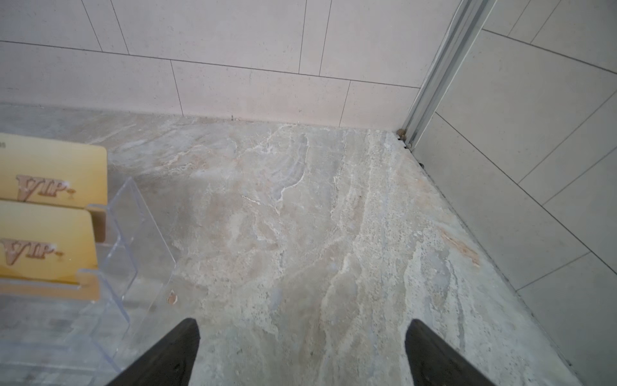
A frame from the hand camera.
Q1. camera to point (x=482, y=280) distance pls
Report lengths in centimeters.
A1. Roughly 24.3 cm

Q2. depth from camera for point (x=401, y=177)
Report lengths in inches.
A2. Roughly 13.8 in

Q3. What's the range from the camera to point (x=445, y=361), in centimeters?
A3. Roughly 6.7 cm

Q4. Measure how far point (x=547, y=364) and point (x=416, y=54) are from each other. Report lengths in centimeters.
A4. Roughly 43.7 cm

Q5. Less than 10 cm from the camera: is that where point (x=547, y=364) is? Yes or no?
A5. No

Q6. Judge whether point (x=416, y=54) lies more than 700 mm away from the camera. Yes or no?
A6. No

